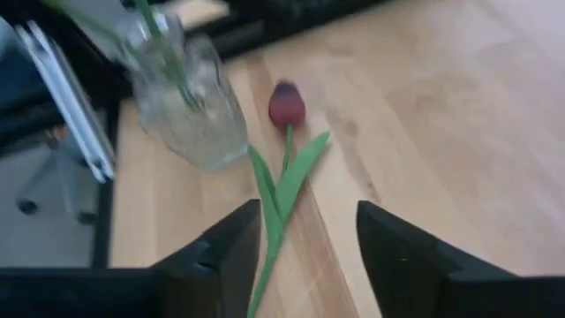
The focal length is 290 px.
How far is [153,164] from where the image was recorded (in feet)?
0.956

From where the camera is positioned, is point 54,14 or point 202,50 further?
point 54,14

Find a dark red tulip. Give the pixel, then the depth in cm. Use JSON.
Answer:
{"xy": [286, 104], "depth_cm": 25.4}

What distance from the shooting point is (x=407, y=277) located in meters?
0.070

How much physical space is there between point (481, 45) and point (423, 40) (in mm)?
53

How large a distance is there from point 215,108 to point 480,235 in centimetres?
20.7

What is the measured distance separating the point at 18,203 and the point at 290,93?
1856 millimetres

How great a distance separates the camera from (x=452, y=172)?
0.714 ft

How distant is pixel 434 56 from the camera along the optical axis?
28.1 centimetres

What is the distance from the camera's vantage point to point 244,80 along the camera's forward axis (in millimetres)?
325

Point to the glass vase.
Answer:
(191, 119)

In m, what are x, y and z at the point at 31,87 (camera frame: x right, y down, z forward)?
(-0.333, -0.095, 0.372)

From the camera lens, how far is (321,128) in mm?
267

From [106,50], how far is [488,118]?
1.274 feet

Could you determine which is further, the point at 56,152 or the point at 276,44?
the point at 56,152

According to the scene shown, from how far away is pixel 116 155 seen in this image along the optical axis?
0.311 metres

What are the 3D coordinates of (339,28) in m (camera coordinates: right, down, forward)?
(0.066, -0.155, 0.335)

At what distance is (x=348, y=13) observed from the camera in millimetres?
339

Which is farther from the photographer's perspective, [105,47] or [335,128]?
[105,47]
